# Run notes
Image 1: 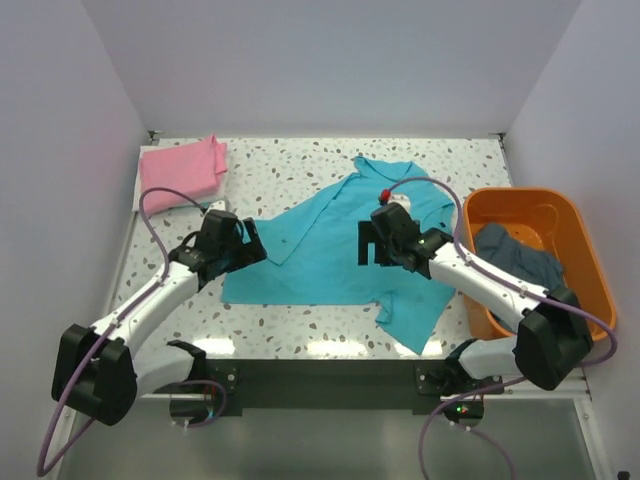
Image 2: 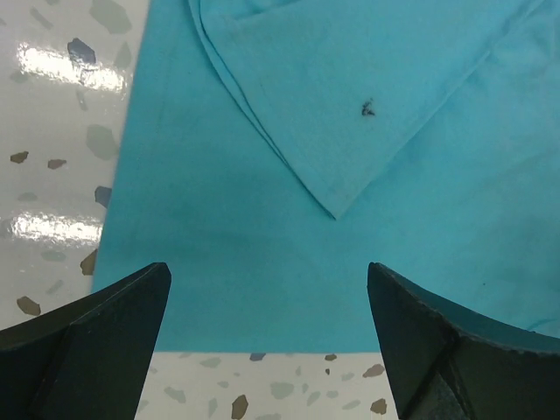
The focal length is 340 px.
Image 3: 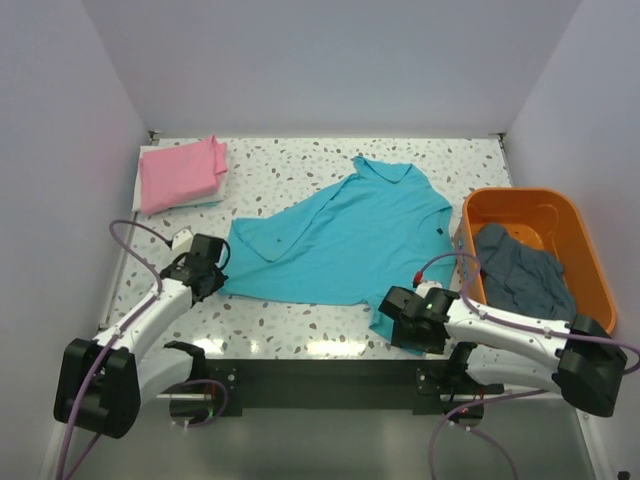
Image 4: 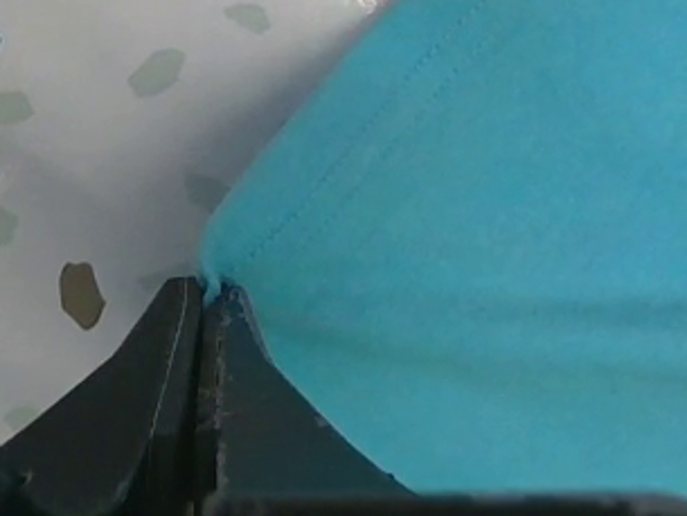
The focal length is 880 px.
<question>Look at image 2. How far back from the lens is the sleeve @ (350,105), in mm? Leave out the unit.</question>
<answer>230</answer>
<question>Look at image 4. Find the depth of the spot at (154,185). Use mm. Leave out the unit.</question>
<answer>165</answer>
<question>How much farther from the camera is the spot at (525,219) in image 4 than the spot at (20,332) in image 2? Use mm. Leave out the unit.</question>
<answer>108</answer>
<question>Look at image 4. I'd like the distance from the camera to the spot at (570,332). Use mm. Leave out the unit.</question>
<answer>194</answer>
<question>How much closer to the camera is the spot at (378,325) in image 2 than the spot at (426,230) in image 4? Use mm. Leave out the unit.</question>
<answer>49</answer>
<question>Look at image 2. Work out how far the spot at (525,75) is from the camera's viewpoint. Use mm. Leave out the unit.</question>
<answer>276</answer>
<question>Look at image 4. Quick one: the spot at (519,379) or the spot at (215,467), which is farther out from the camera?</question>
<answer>spot at (519,379)</answer>
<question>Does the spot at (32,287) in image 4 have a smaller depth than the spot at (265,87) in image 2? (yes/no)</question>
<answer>yes</answer>
